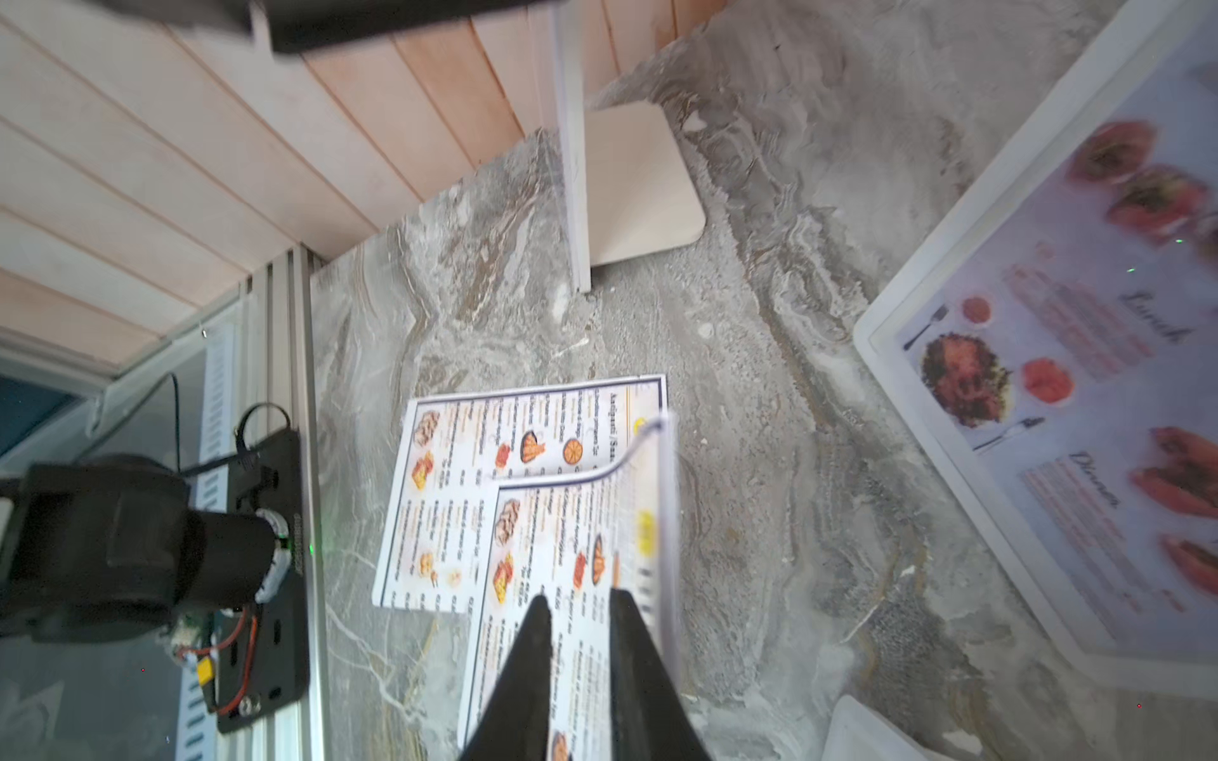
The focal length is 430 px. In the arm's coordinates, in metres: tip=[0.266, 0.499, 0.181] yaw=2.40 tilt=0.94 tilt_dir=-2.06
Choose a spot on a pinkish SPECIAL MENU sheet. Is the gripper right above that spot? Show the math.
Pinkish SPECIAL MENU sheet: at (1063, 342)
Where the gripper would land: (680, 601)
Offset right in the image ≈ 0.151 m
Offset up in the image ≈ 0.080 m
Image right, in the arm's axes = (cos(yaw), sin(yaw)) = (cos(2.40), sin(2.40)) = (-0.737, 0.675)
Image up, in the arm's axes = (-sin(yaw), cos(yaw)) = (-0.675, -0.737)
Move = offset right * image right + offset up * image up = 0.151 * (-0.737, 0.675) + 0.080 * (-0.675, -0.737) = (-0.165, 0.043) m
Target = tip + move = (0.266, 0.499) + (-0.165, 0.043) = (0.101, 0.542) m
Distance to move = sqrt((-0.165)^2 + 0.043^2) = 0.171 m
Lined up (within 0.02 m)? 0.171 >= 0.02, so no
